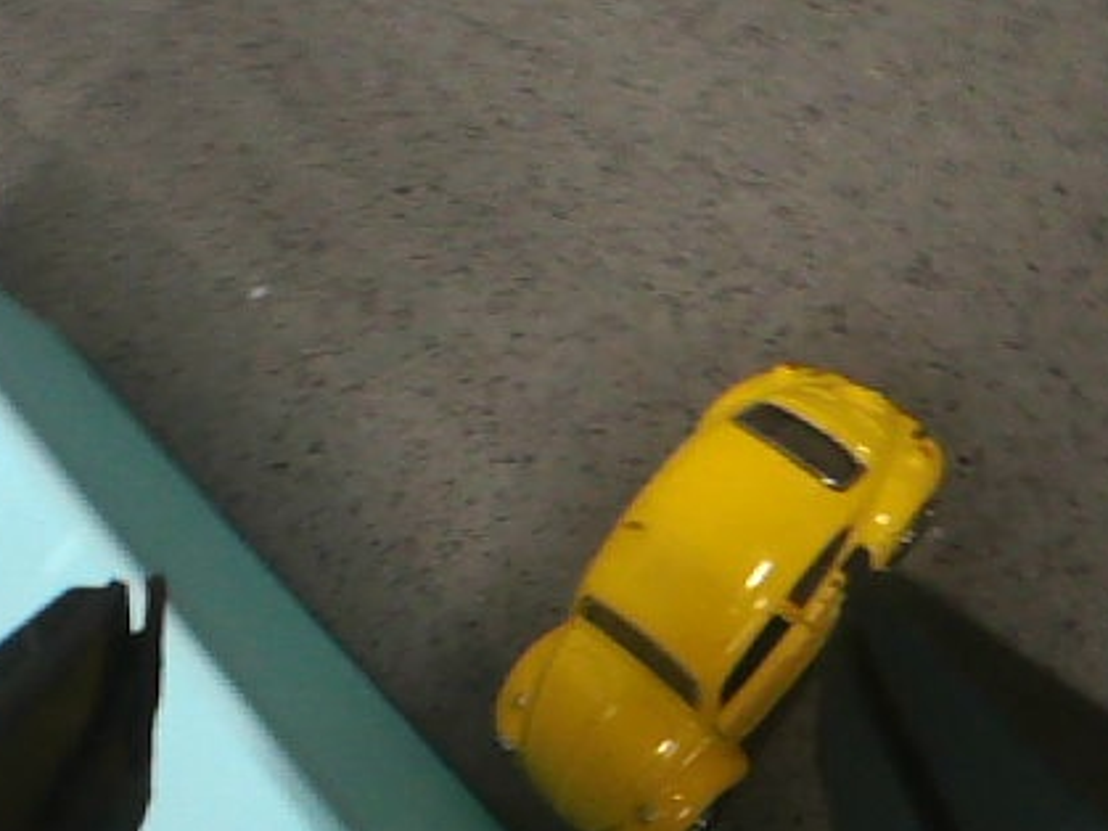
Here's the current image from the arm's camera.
**With x growing to the right, is centre_x minus the yellow beetle @ (805,482)'s x greater than zero?**
no

**If the camera had to face away from the yellow beetle @ (805,482), which way would it rotate, right or left?**
left

